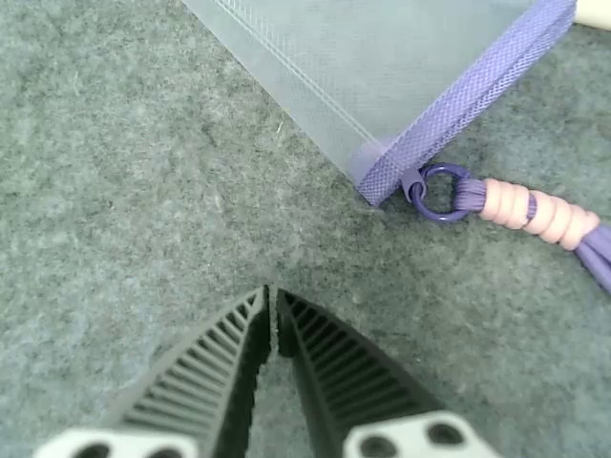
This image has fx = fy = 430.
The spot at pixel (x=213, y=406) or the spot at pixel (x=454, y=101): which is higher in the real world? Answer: The spot at pixel (x=213, y=406).
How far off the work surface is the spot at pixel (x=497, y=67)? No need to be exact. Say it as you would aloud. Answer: Three centimetres.
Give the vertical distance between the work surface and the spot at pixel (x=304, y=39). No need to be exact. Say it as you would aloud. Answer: Zero centimetres.
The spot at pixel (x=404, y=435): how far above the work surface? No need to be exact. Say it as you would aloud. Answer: Eight centimetres.
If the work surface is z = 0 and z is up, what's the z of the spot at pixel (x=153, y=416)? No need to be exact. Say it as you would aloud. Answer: Seven centimetres.
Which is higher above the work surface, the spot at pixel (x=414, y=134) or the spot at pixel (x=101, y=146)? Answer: The spot at pixel (x=414, y=134).
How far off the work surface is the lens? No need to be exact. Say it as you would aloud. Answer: Sixteen centimetres.
